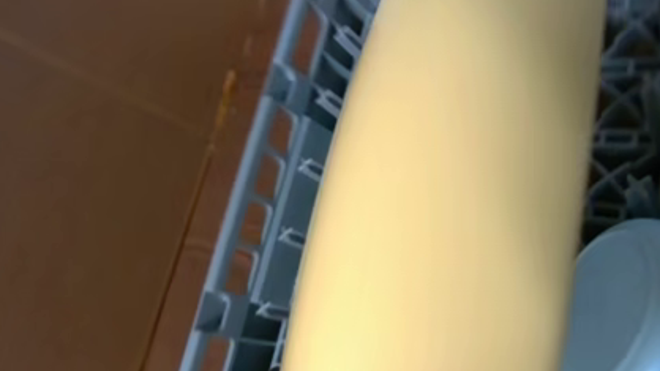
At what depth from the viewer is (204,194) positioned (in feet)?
1.938

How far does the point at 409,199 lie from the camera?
0.065 meters

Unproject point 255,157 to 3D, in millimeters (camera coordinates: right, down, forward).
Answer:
(-59, -22, 405)

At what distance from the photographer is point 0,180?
442 mm

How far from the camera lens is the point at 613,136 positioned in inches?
12.83

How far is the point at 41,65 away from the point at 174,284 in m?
0.258

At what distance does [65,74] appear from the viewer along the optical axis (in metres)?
0.478

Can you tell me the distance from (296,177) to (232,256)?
8.5 centimetres

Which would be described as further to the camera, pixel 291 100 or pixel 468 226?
pixel 291 100

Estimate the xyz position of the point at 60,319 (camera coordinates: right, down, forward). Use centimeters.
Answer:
(-26.2, 13.0, 48.7)

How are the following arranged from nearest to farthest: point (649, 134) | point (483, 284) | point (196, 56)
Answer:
point (483, 284), point (649, 134), point (196, 56)

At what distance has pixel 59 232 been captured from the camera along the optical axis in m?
0.482

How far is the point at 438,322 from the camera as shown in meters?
0.061

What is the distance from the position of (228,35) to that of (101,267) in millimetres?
301

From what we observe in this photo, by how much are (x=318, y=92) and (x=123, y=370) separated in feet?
1.190

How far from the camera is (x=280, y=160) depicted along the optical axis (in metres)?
0.427

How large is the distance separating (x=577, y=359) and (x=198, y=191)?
46.9cm

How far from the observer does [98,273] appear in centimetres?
51.3

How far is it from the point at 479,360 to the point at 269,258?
365 millimetres

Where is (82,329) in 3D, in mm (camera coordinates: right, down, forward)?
(-248, 144, 504)

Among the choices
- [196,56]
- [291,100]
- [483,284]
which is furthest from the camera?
[196,56]

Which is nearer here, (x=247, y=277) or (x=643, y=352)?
(x=643, y=352)

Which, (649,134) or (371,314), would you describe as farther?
(649,134)
